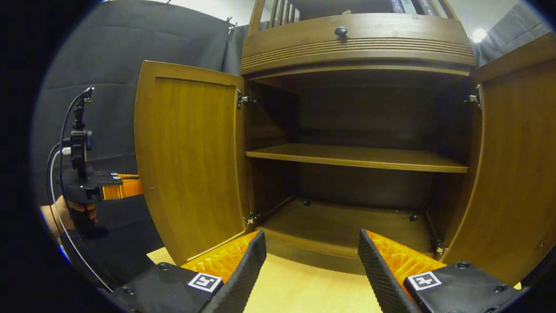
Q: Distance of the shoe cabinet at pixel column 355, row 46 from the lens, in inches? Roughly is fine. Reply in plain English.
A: The z-distance from the camera to the shoe cabinet at pixel column 355, row 46 is 12 in.
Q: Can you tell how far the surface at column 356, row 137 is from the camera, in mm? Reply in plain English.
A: In camera coordinates, the surface at column 356, row 137 has a depth of 673 mm.
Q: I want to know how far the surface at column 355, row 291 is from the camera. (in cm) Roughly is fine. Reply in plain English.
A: The surface at column 355, row 291 has a depth from the camera of 35 cm.
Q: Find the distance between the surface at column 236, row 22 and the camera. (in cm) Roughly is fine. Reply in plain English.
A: The surface at column 236, row 22 sits 115 cm from the camera.
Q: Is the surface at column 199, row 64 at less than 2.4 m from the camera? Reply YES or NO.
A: YES
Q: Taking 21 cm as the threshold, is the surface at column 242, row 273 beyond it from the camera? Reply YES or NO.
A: NO
